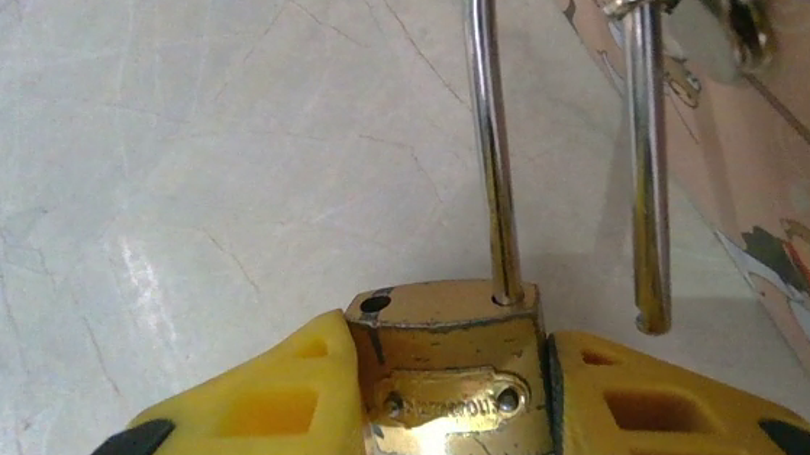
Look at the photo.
For the gripper to line up with the brass padlock at column 447, row 342, what vertical move in the gripper's own frame is needed? [inches] Format: JSON Count down as positive. Answer: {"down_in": -0.4}
Sideways, where's the brass padlock at column 447, row 342 compared to the fingertips? [inches] Format: JSON Count right as positive. Answer: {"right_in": -0.1}
Tell me the distance from the viewpoint to the brass padlock at column 447, row 342. [inches] Format: JSON Answer: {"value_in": 3.3}
